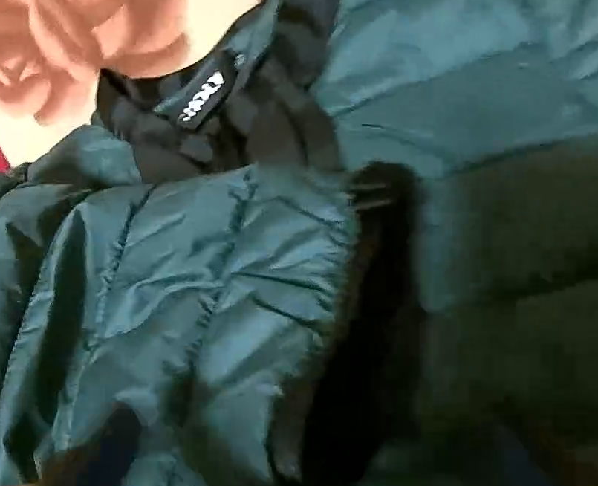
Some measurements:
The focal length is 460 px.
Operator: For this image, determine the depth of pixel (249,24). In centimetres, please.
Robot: 22.5 centimetres
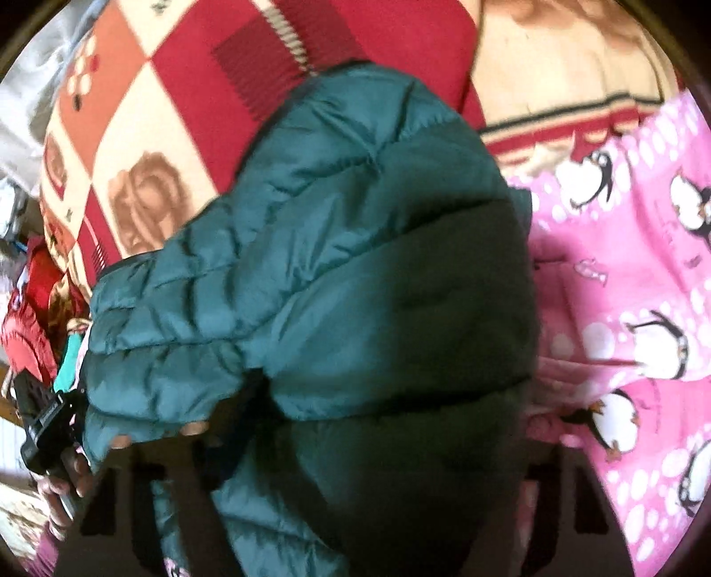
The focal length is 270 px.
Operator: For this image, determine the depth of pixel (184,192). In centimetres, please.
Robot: 22.8 centimetres
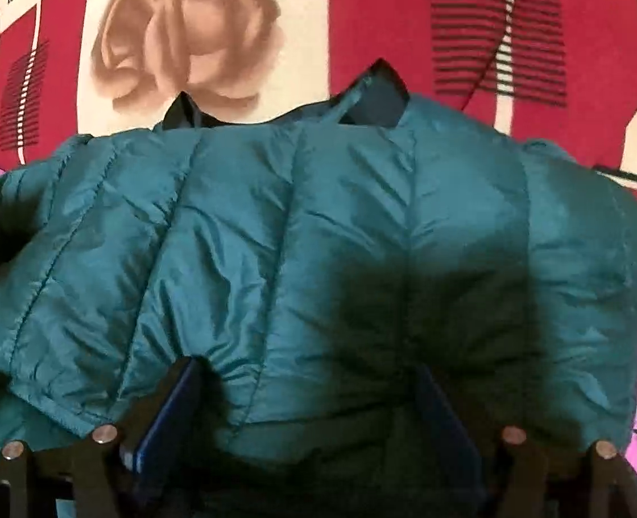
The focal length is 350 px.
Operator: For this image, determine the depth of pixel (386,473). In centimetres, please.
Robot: 9.7 centimetres
